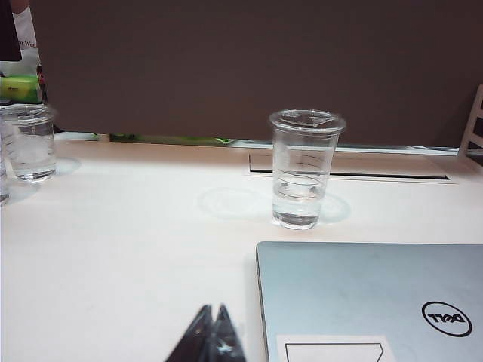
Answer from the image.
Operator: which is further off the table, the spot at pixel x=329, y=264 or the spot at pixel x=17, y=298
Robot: The spot at pixel x=329, y=264.
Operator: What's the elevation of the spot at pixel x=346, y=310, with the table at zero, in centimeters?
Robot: About 2 centimetres.
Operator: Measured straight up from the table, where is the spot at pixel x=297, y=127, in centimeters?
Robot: About 14 centimetres.
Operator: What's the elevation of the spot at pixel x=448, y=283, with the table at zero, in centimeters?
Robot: About 2 centimetres.
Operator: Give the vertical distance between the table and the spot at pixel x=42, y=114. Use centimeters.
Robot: About 10 centimetres.
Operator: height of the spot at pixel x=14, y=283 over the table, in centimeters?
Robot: About 0 centimetres.
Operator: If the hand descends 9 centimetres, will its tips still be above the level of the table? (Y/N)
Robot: Y.
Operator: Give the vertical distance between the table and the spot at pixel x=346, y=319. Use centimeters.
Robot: About 2 centimetres.
